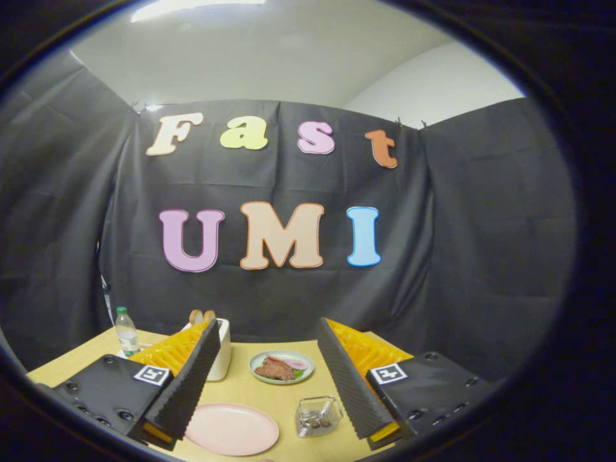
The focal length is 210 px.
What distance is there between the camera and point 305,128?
3.331ft

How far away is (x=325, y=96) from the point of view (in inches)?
69.63

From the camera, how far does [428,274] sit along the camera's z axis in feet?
3.462

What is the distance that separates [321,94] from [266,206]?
5.798ft

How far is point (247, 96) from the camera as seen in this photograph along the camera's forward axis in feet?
5.266

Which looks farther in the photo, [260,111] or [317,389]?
[260,111]

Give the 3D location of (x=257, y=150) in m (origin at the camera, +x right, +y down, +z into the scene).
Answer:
(-0.227, -0.445, 0.918)

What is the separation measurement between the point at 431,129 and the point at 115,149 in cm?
193.6

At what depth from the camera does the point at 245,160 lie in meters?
0.894

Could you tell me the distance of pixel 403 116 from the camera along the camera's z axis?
4.202 feet

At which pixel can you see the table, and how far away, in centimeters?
(244, 392), 36.2 centimeters

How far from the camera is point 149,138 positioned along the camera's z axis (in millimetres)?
793

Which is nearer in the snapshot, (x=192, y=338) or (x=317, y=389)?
(x=192, y=338)

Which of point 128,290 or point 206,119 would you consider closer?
point 128,290

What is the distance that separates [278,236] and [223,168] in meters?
0.438

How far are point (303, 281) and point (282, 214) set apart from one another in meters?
0.338

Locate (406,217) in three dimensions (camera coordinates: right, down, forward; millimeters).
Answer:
(528, -83, 1034)

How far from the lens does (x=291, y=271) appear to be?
33.98 inches
